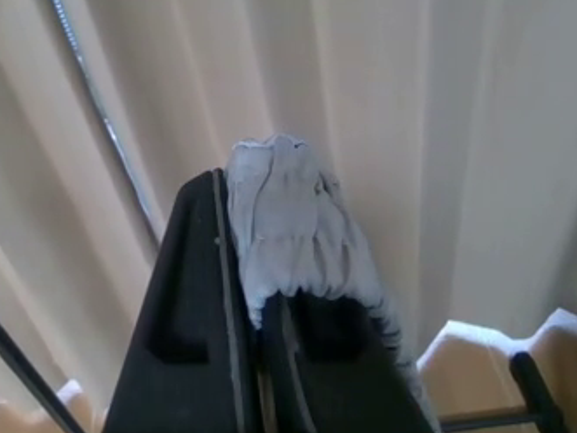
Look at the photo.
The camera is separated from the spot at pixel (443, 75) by 0.737 m.
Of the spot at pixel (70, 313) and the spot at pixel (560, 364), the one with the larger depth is the spot at pixel (560, 364).
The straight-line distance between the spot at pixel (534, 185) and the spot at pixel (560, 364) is 0.440 m.
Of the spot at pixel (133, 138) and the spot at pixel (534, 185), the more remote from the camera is the spot at pixel (534, 185).
